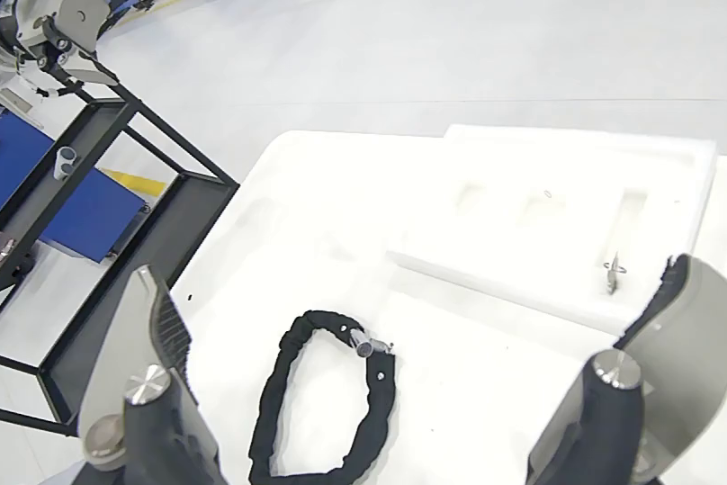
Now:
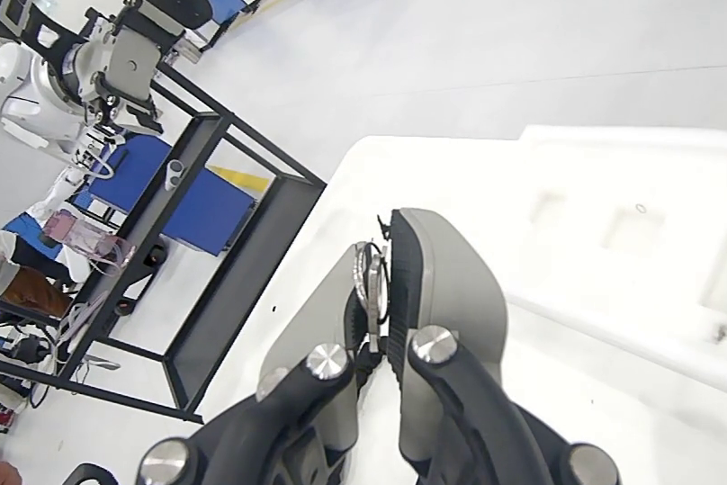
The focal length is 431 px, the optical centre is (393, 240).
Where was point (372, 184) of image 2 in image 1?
[296, 176]
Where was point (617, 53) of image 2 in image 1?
[510, 82]
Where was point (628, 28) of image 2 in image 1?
[519, 62]
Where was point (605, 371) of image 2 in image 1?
[521, 327]
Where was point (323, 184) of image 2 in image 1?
[234, 182]
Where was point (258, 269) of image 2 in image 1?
[157, 271]
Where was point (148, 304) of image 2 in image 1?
[9, 318]
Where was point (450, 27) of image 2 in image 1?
[359, 45]
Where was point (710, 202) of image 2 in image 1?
[598, 187]
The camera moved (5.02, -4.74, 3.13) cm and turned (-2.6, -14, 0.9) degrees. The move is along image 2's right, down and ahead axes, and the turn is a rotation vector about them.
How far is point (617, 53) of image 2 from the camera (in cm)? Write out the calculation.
In image 1: (510, 82)
Lens distortion: too large to triangulate
Depth ≈ 124.3 cm
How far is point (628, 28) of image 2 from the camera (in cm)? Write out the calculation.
In image 1: (519, 62)
Lens distortion: too large to triangulate
Depth ≈ 126.2 cm
